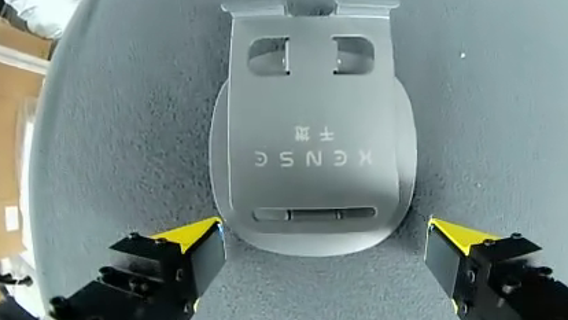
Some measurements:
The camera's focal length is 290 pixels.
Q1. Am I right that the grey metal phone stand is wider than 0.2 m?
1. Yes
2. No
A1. 2. No

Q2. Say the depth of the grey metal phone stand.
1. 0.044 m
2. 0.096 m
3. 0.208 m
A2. 2. 0.096 m

